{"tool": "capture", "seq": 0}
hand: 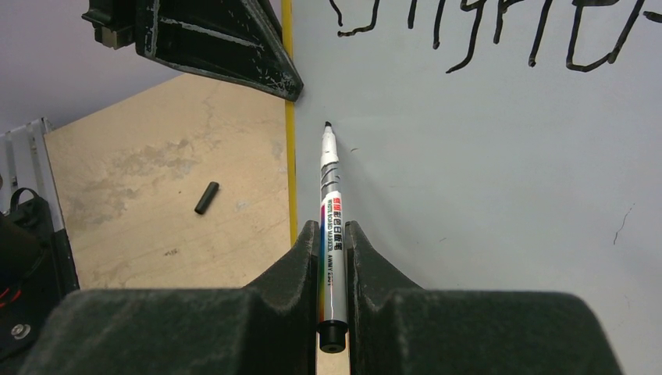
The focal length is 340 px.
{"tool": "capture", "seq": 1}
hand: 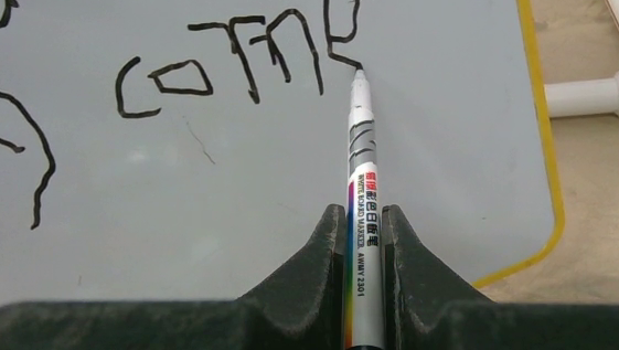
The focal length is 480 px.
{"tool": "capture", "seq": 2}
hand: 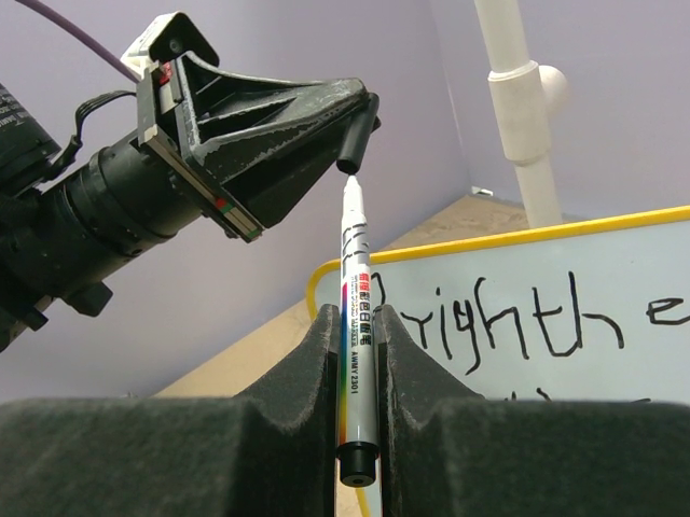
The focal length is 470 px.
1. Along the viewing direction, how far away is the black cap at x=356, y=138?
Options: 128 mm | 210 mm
210 mm
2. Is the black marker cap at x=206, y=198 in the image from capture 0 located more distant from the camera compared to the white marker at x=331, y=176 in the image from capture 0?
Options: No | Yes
Yes
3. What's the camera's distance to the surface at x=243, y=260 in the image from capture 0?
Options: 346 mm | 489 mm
346 mm
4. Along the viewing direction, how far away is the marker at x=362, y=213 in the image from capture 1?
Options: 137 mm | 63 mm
137 mm
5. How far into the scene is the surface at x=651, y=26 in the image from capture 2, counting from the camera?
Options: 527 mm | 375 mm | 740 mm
527 mm
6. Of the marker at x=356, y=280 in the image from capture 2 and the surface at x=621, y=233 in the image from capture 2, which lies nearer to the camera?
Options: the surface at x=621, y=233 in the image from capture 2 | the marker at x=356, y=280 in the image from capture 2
the marker at x=356, y=280 in the image from capture 2
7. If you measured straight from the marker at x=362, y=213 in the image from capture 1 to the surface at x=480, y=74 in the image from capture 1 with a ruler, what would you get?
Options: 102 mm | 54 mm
102 mm
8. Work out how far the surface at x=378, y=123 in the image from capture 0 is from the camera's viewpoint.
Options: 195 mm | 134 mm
195 mm
